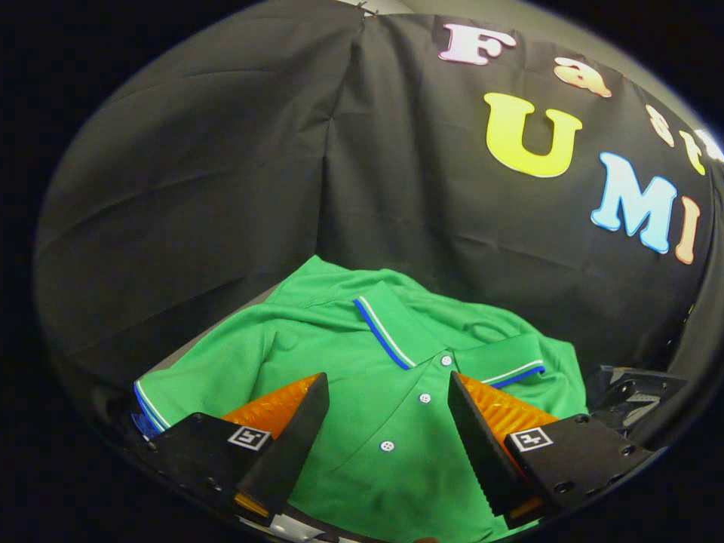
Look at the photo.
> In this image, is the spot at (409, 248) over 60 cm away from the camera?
yes
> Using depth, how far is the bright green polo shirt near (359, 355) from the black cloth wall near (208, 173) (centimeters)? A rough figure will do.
Estimated: 58 cm.
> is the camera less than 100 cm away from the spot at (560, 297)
yes
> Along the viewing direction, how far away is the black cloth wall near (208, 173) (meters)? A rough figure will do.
Depth: 0.47 m.
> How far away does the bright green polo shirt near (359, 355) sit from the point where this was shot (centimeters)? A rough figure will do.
About 20 cm.
